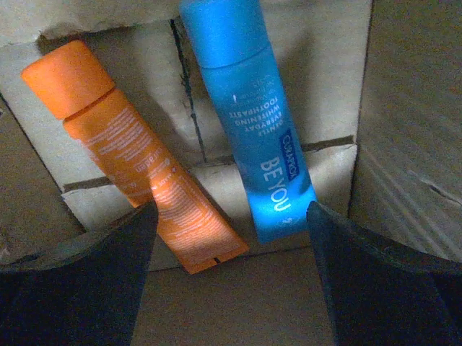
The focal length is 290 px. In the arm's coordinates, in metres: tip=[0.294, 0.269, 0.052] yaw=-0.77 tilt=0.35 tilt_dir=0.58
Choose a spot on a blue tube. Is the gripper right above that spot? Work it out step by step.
Blue tube: pixel (227, 30)
Going straight down, the gripper lands at: (231, 176)
Gap right in the image ≈ -0.002 m
Gap up in the image ≈ 0.081 m
Image right, in the arm's axes = (cos(yaw), sin(yaw)) = (cos(-0.77), sin(-0.77)) = (0.718, -0.696)
Image up, in the arm's axes = (-sin(yaw), cos(yaw)) = (0.696, 0.718)
Move = gap right * image right + gap up * image up = -0.002 * (0.718, -0.696) + 0.081 * (0.696, 0.718) = (0.055, 0.060) m
New position = tip + move = (0.294, 0.269) + (0.055, 0.060) = (0.349, 0.329) m
Distance to move = sqrt(0.055^2 + 0.060^2) = 0.081 m
Lined up (within 0.02 m)? 0.081 >= 0.02, so no
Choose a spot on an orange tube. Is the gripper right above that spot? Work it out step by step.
Orange tube: pixel (71, 82)
Going straight down, the gripper lands at: (231, 176)
Gap right in the image ≈ -0.064 m
Gap up in the image ≈ 0.063 m
Image right, in the arm's axes = (cos(yaw), sin(yaw)) = (cos(-0.77), sin(-0.77)) = (0.718, -0.696)
Image up, in the arm's axes = (-sin(yaw), cos(yaw)) = (0.696, 0.718)
Move = gap right * image right + gap up * image up = -0.064 * (0.718, -0.696) + 0.063 * (0.696, 0.718) = (-0.002, 0.090) m
New position = tip + move = (0.294, 0.269) + (-0.002, 0.090) = (0.292, 0.359) m
Distance to move = sqrt((-0.002)^2 + 0.090^2) = 0.090 m
Lined up (within 0.02 m)? 0.090 >= 0.02, so no
